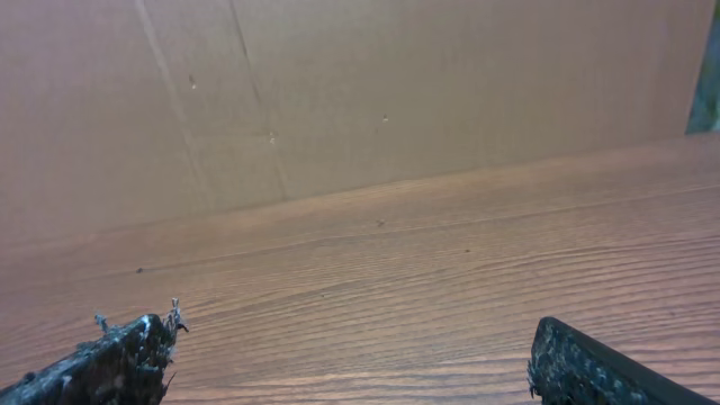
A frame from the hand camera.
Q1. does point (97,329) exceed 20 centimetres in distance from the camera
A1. yes

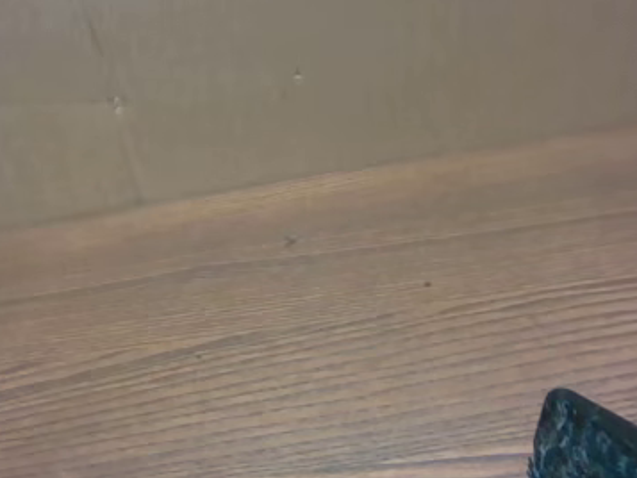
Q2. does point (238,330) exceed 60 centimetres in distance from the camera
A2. no

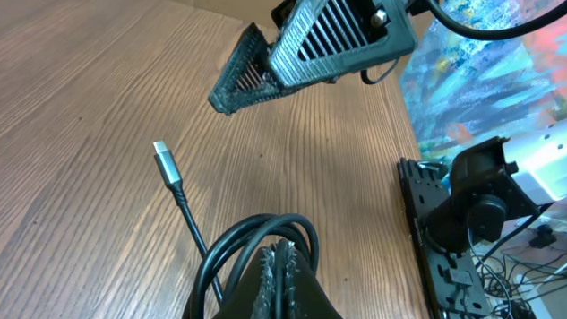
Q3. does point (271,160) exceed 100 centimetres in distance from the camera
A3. no

